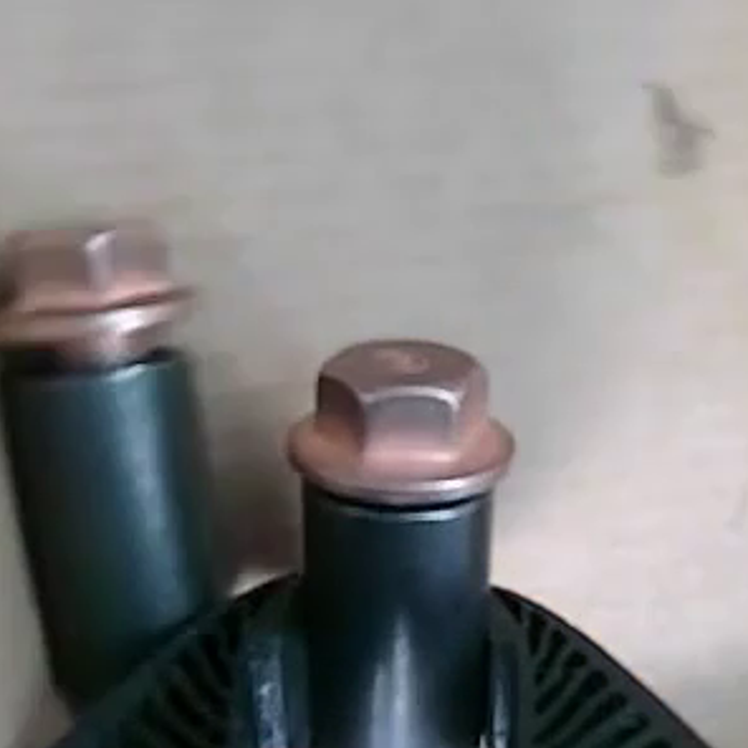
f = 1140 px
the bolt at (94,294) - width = 0.7 inches
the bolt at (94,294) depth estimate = 4.9 inches
